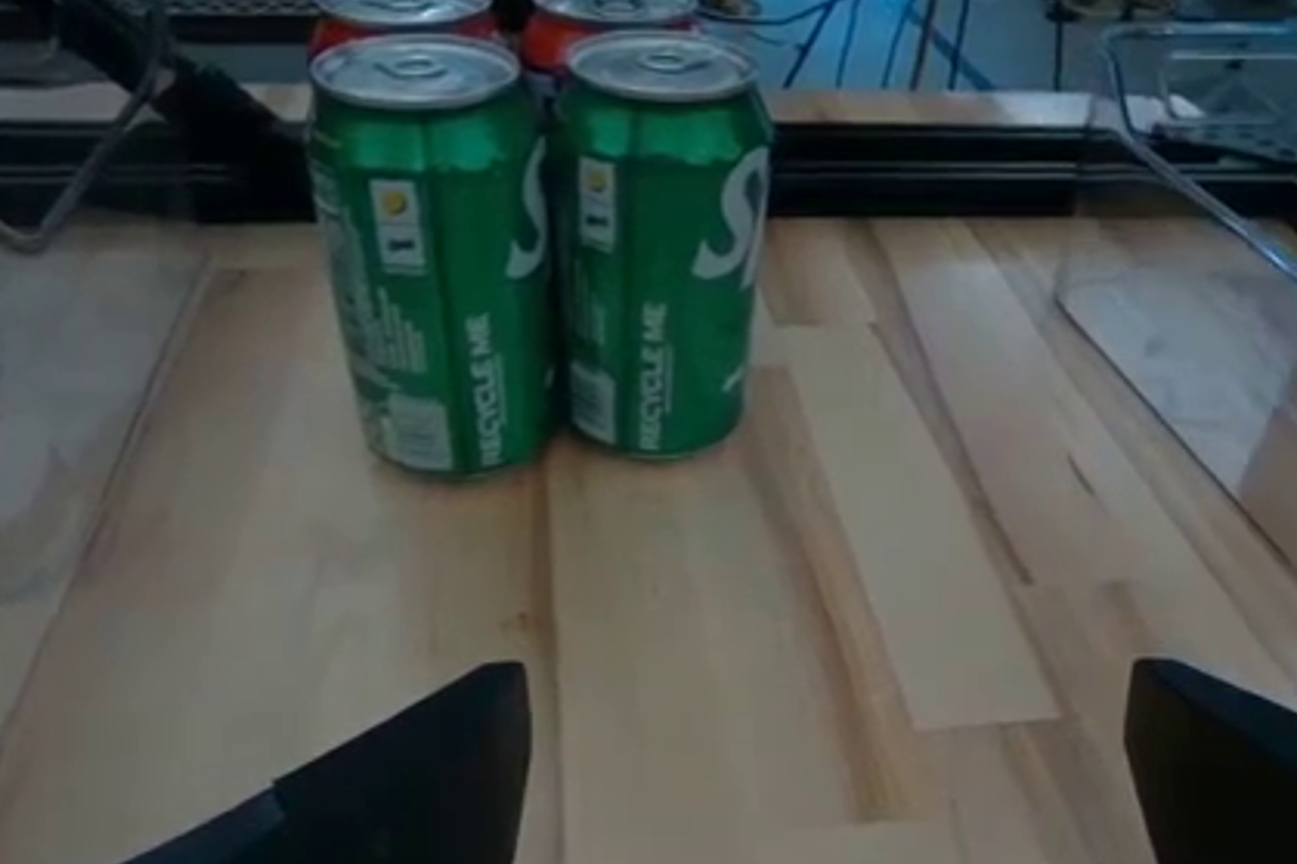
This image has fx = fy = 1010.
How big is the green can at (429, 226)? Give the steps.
Physical size ≈ 12.5 cm
Edges: (421, 34), (441, 470)
Size in pixels = √((441 - 421)² + (470 - 34)²) = 436 px
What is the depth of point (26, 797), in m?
0.235
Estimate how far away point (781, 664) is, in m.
0.280
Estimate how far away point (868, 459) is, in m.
0.351
